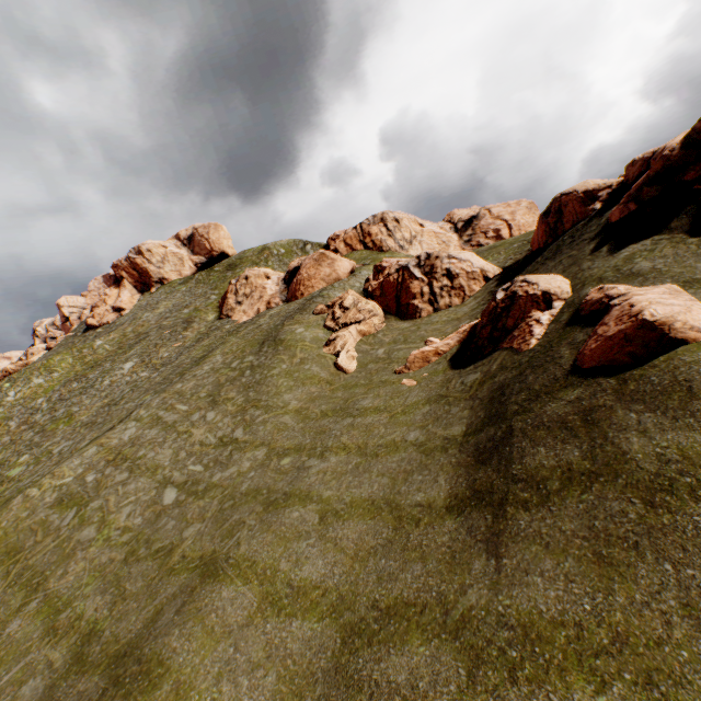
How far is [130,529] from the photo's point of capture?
16.9m

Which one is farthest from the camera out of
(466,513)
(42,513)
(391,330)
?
(391,330)

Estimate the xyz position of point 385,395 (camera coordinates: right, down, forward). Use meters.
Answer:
(1.91, 2.52, 19.45)

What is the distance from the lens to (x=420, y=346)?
969 inches

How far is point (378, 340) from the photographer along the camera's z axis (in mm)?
28938

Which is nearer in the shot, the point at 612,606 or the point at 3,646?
the point at 612,606

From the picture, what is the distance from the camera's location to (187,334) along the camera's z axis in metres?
48.9

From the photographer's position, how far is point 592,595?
20.6 ft

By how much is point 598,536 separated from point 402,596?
446cm

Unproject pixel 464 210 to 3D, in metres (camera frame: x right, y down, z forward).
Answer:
(21.02, -25.65, 64.38)

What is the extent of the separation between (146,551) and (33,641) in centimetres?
404

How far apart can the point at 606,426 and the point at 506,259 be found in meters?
30.7

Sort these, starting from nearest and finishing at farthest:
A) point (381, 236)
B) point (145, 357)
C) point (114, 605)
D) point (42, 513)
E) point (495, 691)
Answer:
point (495, 691) → point (114, 605) → point (42, 513) → point (145, 357) → point (381, 236)

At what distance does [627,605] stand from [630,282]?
11011 millimetres

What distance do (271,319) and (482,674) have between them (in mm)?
35463

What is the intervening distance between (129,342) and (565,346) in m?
58.6

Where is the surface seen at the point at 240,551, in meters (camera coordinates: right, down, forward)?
(-3.78, 6.90, 12.03)

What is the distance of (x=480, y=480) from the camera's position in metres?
9.98

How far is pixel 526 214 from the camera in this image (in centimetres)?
5816

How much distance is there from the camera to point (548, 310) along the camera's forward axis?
15406mm

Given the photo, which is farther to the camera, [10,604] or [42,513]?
[42,513]

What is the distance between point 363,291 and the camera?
39.2m

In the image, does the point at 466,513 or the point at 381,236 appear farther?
the point at 381,236
